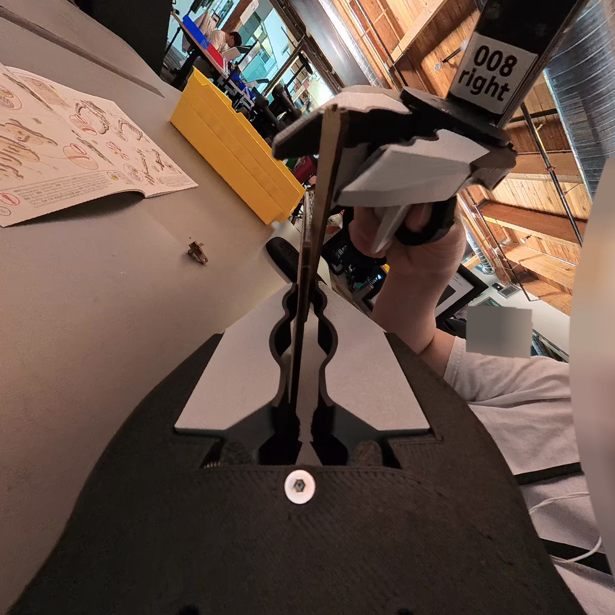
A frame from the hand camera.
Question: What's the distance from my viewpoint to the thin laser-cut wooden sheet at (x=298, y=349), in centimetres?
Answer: 14.0 centimetres.

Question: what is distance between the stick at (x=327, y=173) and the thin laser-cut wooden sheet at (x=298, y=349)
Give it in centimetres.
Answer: 8.7 centimetres.

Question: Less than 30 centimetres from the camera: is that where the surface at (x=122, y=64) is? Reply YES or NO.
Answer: NO.

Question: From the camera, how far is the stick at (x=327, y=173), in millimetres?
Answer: 90 millimetres.

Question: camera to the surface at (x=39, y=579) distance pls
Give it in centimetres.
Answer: 4.3 centimetres.

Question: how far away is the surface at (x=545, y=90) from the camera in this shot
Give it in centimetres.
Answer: 310.4 centimetres.

